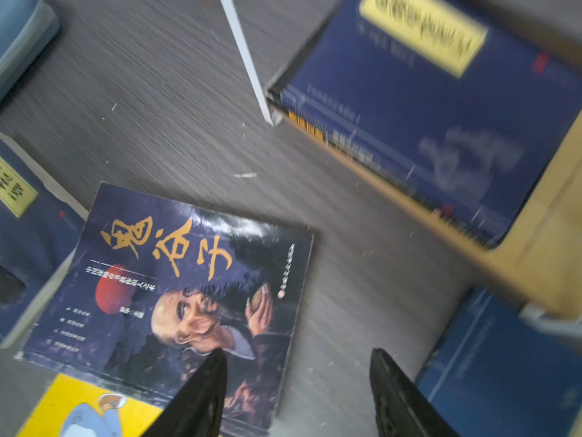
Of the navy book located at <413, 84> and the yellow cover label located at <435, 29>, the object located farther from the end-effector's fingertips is the yellow cover label.
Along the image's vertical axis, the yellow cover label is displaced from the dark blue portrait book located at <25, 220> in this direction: up.
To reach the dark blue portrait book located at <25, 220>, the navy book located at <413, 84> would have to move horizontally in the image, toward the left.
